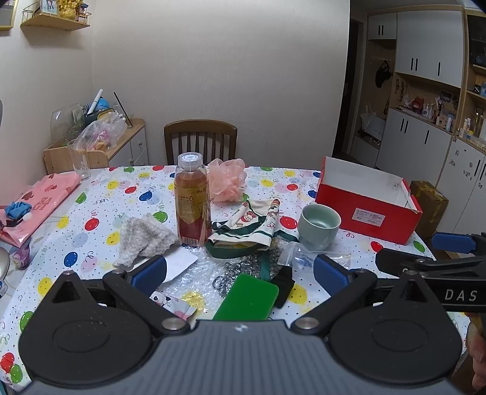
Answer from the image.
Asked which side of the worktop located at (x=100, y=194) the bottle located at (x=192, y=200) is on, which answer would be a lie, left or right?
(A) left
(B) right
(A)

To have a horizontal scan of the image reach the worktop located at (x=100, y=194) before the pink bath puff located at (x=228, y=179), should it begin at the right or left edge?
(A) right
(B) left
(B)

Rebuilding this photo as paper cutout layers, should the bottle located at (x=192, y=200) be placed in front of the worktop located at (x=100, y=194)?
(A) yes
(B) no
(A)

